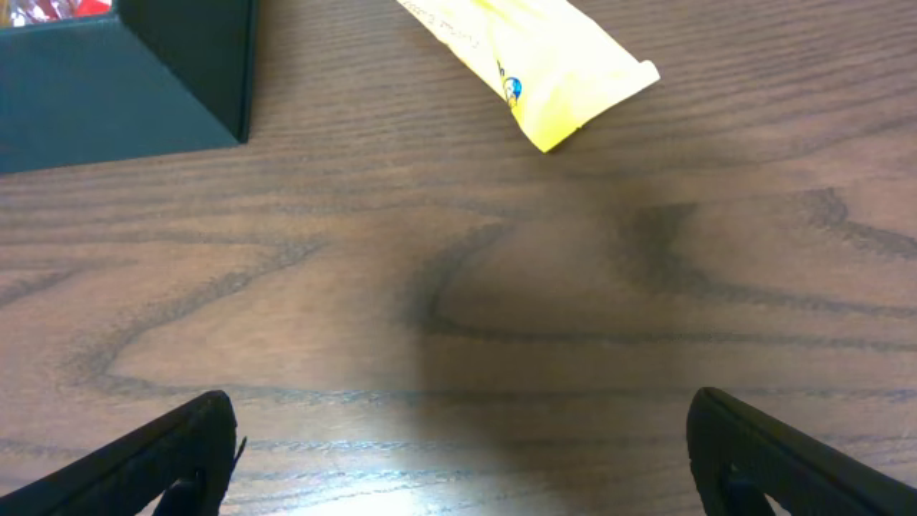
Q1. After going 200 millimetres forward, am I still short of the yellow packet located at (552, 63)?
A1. nope

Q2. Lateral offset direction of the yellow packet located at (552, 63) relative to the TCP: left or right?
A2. right

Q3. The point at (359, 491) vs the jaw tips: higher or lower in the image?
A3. lower

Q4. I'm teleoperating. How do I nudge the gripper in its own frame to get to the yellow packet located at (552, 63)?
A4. right 39 millimetres, up 64 millimetres, forward 131 millimetres

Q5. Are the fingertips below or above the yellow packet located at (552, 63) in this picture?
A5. below

